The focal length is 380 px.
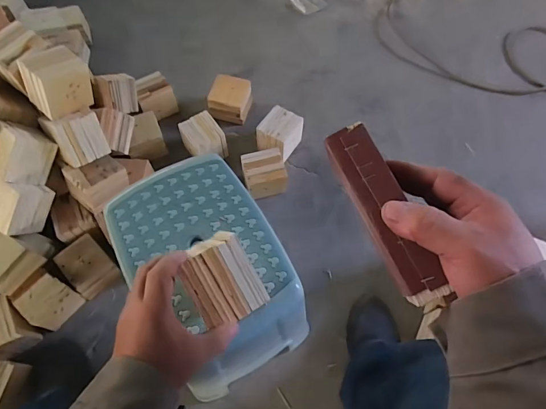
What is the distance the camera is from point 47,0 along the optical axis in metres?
1.259

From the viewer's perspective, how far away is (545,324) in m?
0.230

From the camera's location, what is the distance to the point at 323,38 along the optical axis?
3.940 feet

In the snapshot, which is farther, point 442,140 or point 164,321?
point 442,140

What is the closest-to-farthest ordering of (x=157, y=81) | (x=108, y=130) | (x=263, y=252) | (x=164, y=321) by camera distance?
1. (x=164, y=321)
2. (x=263, y=252)
3. (x=108, y=130)
4. (x=157, y=81)

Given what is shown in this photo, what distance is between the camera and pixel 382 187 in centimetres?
29.5

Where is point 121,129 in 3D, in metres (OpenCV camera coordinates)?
(-0.363, -0.181, 0.910)

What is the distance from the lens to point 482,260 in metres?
0.246

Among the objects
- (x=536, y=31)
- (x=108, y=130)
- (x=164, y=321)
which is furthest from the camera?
(x=536, y=31)

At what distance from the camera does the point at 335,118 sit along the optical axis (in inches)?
42.53

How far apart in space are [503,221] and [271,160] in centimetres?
66.4

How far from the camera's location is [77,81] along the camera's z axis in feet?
2.493

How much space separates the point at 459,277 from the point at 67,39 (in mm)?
1206

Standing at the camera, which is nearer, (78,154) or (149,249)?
(149,249)

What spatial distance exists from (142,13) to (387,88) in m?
0.973

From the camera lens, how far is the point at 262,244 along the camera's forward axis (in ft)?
1.871

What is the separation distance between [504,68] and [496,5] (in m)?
0.232

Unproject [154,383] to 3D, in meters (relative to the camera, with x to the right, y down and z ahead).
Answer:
(-0.112, 0.169, 0.359)

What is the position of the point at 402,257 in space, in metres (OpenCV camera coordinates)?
(0.096, 0.039, 0.282)

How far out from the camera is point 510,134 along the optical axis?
3.413 feet

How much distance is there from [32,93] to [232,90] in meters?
0.459

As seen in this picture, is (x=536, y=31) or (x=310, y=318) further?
(x=536, y=31)

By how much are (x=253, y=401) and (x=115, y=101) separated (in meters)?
0.780
